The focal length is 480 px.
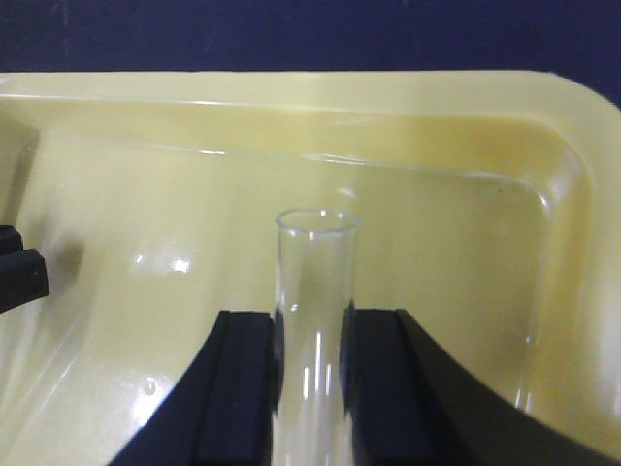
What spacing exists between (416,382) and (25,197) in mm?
271

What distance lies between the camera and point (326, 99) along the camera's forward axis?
15.8 centimetres

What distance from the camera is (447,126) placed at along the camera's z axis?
143 millimetres

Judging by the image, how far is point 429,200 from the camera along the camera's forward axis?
168 mm

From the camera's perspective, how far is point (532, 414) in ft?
0.45

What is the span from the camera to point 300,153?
0.633ft

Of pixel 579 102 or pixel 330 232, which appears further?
pixel 330 232

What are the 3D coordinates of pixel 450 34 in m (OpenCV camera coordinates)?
(0.051, -0.066, 0.176)

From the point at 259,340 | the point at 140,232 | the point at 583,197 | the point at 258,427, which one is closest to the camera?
the point at 258,427

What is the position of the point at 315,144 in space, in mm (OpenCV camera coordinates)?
(2, -27, 181)

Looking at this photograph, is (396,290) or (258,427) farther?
(396,290)

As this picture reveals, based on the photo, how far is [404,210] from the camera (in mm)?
171

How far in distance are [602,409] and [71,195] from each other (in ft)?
0.83

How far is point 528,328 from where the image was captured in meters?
0.15

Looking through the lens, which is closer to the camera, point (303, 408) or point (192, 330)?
point (303, 408)

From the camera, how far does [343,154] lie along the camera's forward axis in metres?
0.18

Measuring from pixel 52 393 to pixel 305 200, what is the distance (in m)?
0.17

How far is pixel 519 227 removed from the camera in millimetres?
152

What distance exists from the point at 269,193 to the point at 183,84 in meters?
0.05

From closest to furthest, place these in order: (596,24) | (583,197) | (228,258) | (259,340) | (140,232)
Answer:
1. (259,340)
2. (583,197)
3. (596,24)
4. (228,258)
5. (140,232)

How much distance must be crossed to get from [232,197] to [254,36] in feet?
0.25

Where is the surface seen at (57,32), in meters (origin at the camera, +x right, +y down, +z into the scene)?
(-0.155, -0.113, 0.297)

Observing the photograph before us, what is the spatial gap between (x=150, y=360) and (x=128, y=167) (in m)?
0.10
